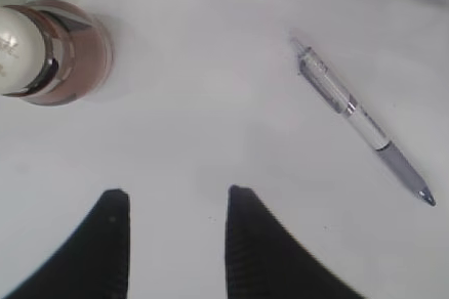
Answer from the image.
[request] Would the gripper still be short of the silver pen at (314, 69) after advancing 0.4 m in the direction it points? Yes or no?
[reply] No.
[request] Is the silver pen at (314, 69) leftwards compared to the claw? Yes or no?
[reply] No.
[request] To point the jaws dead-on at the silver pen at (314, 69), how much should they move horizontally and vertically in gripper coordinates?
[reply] 0.094 m right / 0.033 m down.
